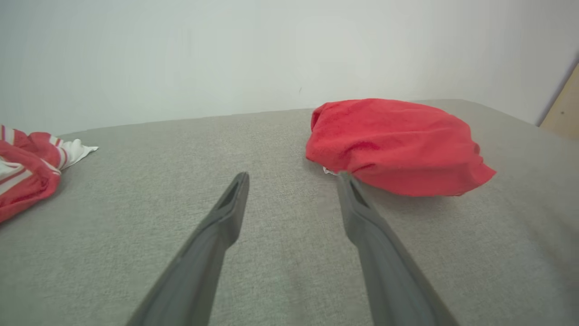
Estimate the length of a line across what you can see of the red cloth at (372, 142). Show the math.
Real size ≈ 16.7 cm
Edge pixels: (312, 132), (482, 161)
Size in pixels = √((482 - 312)² + (161 - 132)²) = 172 px
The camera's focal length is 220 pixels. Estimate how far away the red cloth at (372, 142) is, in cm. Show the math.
Depth = focal length × real size / size in pixels = 220 × 16.7 / 172 = 21.4 cm
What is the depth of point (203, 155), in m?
0.305
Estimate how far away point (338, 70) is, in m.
0.643
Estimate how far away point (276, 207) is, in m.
0.234
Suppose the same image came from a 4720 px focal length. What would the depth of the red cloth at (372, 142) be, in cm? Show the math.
Depth = focal length × real size / size in pixels = 4720 × 16.7 / 172 = 458.3 cm
